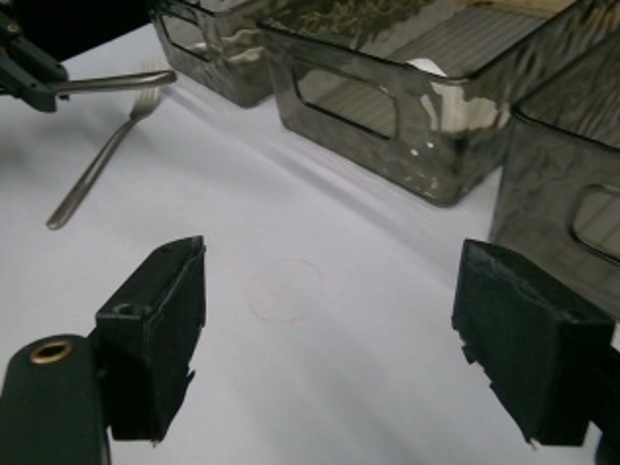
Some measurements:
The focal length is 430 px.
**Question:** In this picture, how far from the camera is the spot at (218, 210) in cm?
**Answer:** Roughly 26.8 cm.

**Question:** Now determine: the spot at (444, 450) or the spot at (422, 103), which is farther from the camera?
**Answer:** The spot at (422, 103).

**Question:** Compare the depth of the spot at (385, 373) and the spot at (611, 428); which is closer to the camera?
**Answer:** The spot at (611, 428).

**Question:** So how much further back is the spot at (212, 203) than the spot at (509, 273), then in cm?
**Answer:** Roughly 19.2 cm.

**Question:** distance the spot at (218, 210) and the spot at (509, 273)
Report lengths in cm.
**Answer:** Roughly 21.1 cm.

